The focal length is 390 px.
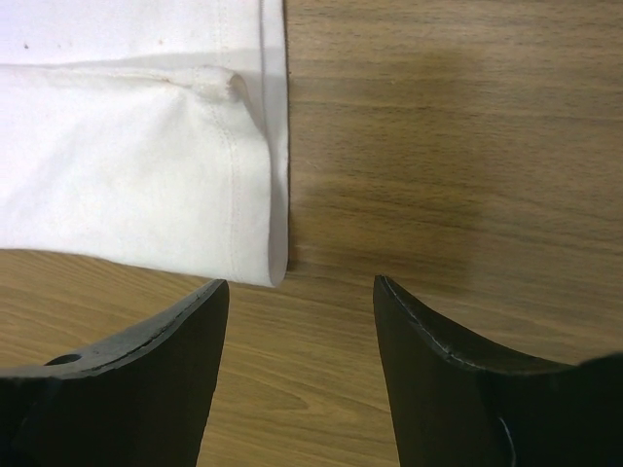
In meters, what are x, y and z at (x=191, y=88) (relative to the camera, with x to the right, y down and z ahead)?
(-0.048, -0.058, 0.149)

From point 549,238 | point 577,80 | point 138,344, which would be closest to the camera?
point 138,344

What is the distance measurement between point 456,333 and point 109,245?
0.180m

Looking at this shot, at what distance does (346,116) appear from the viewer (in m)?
0.156

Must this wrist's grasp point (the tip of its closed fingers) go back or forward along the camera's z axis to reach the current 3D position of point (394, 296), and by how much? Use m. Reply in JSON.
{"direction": "back", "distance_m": 0.030}

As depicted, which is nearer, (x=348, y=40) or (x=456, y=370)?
(x=456, y=370)

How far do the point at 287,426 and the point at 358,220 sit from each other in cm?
14.0

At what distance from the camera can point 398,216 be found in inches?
6.49

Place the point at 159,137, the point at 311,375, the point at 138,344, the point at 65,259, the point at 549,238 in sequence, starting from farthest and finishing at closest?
the point at 65,259 → the point at 311,375 → the point at 159,137 → the point at 549,238 → the point at 138,344

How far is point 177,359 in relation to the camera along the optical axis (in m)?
0.094

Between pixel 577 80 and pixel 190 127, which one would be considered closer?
pixel 577 80

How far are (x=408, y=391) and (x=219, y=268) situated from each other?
0.109 metres

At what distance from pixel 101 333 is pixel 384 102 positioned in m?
0.222

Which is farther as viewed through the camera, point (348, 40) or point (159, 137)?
point (159, 137)

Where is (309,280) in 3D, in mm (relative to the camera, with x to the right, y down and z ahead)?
(-2, 22, 189)

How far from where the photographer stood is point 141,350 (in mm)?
80

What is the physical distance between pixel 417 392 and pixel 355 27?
0.418 feet

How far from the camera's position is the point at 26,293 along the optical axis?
0.828 ft

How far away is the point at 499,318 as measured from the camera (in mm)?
169

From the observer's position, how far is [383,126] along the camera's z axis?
154 millimetres

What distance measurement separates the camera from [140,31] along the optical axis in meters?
0.163

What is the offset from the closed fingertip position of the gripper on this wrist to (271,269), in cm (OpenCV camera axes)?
(-1.4, -0.4, 2.5)

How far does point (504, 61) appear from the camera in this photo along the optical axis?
0.442ft

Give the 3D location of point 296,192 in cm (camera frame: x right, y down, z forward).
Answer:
(-0.8, -2.0, 17.4)

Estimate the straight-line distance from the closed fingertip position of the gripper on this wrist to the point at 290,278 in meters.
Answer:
0.043

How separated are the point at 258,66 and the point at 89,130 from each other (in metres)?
0.095

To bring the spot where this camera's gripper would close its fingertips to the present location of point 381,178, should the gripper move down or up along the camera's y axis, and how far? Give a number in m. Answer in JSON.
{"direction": "up", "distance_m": 0.043}
